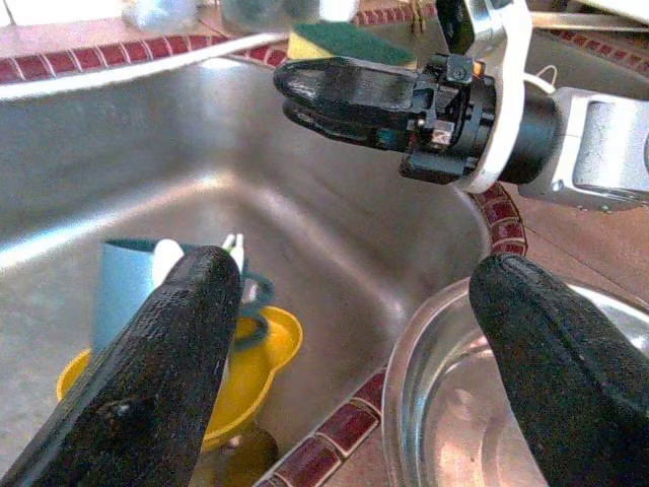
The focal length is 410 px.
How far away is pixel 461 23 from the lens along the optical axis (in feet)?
0.689

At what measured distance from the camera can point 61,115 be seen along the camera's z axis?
0.309 metres

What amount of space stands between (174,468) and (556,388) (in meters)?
0.066

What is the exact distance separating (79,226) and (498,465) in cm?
37.1

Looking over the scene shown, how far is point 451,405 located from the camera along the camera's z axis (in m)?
0.154

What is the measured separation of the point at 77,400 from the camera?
2.29 inches

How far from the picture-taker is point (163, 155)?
39.5 centimetres

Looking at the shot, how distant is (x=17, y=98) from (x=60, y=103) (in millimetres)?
28

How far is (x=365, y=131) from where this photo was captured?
20.9 centimetres

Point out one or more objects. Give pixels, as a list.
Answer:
- yellow dish (239, 379)

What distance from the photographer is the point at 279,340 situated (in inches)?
11.59

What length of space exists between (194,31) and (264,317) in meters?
0.275

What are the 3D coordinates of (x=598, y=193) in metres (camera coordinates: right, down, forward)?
(0.135, -0.024, 0.203)

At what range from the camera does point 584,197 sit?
208 mm

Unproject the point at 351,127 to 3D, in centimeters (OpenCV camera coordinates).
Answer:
(1.2, -5.8, 20.9)

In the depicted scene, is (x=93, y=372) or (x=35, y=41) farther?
(x=35, y=41)

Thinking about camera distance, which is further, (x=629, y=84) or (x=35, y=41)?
(x=629, y=84)

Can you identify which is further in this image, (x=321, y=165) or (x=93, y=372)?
(x=321, y=165)
